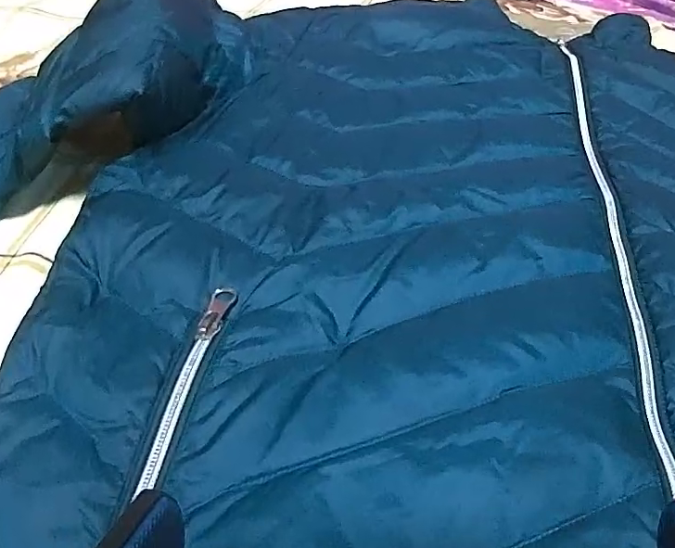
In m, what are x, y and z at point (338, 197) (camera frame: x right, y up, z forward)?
(0.000, 0.034, 0.253)

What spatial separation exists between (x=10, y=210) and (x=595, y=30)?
1.535ft

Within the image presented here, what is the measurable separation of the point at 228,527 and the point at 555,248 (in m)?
0.171

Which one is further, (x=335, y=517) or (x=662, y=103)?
(x=662, y=103)

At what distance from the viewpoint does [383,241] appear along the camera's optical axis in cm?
23.0

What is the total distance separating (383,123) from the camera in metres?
0.305

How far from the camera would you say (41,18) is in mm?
579

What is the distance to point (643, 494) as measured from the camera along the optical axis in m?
0.152

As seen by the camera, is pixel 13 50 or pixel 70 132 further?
pixel 13 50

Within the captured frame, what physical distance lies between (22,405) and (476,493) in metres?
0.154

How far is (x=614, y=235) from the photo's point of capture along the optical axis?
24.6cm

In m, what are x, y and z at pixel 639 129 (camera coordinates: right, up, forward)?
(0.193, 0.101, 0.331)

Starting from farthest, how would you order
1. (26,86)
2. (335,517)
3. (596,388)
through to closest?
(26,86)
(596,388)
(335,517)

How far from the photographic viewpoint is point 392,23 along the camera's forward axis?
40.1 cm

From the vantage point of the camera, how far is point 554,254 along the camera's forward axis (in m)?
0.229

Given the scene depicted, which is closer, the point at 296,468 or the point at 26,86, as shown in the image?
the point at 296,468

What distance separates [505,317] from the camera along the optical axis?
0.659ft

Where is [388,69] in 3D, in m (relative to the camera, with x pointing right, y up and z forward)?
(0.030, 0.134, 0.356)

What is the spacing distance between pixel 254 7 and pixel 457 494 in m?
0.554

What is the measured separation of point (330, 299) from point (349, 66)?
20.5cm

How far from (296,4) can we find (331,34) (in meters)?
0.222

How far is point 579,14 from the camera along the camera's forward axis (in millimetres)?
624

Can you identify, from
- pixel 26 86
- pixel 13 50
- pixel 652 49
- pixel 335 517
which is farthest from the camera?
pixel 13 50
